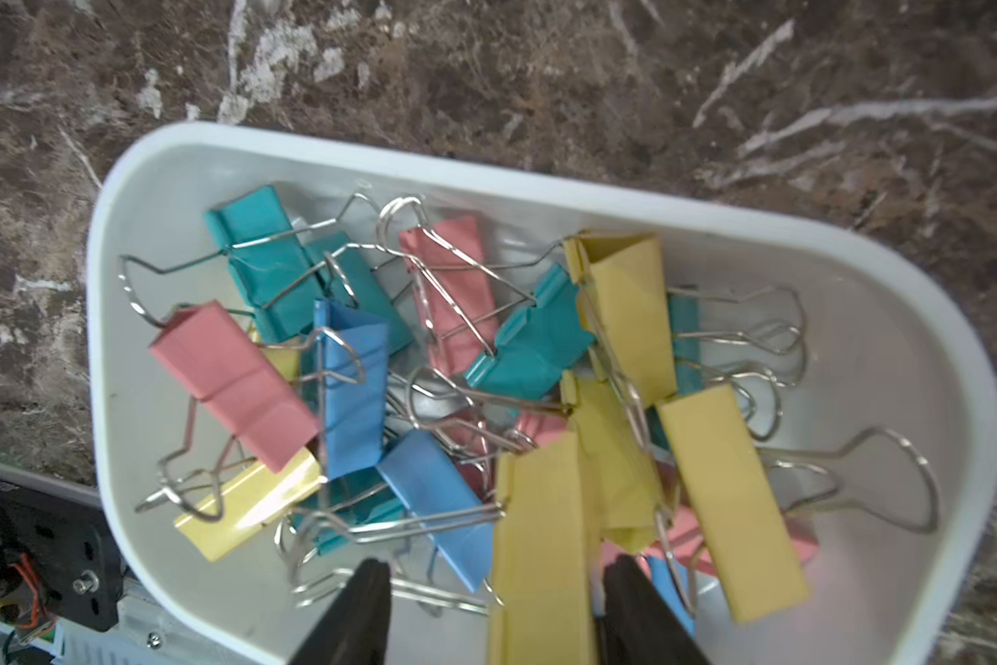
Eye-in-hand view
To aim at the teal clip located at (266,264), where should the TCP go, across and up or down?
left: 8.6 cm, up: 3.4 cm
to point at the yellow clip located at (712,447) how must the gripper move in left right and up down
right: 5.2 cm, up: 1.8 cm
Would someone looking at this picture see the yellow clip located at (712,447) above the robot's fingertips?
yes
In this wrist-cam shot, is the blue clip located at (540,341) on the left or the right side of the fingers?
right
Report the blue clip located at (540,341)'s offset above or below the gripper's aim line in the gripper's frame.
up: 1.6 cm
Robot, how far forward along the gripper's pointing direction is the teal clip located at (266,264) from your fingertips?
around 9.8 cm
